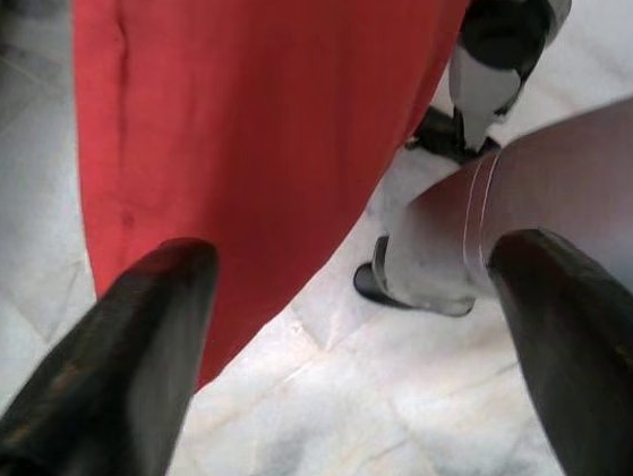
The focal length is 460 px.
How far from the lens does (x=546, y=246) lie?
3.46 inches

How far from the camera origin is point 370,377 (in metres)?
0.712

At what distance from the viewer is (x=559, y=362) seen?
0.244 ft

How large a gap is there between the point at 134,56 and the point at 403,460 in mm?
734

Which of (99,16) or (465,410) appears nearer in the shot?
(99,16)

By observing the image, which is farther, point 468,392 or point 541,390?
point 468,392

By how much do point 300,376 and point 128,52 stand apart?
0.670m

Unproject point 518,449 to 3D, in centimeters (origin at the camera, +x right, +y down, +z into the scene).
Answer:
(30.9, 32.4, 70.0)

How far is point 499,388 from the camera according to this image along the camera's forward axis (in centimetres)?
70.4

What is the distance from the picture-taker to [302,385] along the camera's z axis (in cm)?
71.8

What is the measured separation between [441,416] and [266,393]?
0.891ft

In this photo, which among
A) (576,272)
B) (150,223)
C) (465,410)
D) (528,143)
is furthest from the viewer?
(465,410)

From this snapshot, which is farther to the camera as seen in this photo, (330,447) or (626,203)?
(330,447)

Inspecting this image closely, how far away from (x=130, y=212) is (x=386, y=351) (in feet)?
2.100

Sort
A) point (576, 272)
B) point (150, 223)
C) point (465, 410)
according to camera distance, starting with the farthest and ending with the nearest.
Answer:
1. point (465, 410)
2. point (150, 223)
3. point (576, 272)

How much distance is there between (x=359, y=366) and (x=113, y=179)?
2.120 ft

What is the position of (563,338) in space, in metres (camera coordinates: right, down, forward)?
(0.040, 0.016, 0.073)

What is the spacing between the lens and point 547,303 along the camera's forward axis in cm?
7.8

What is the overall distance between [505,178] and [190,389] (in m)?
0.162

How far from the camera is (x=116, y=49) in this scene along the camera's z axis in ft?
0.323

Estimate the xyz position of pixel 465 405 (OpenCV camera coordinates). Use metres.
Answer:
(0.230, 0.257, 0.705)

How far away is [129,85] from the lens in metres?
0.103

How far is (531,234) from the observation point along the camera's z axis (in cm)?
9.6
